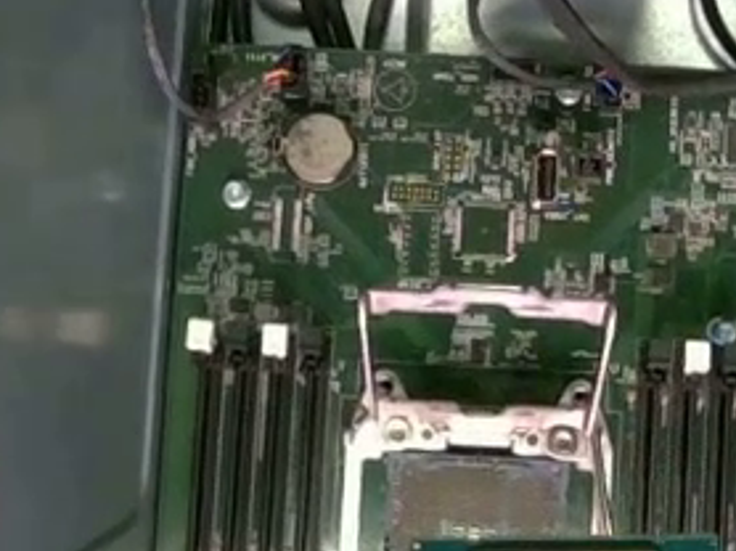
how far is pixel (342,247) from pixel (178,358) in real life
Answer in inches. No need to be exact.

Best guess: 2 inches.

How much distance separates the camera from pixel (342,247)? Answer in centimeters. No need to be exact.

That's 31 centimeters.

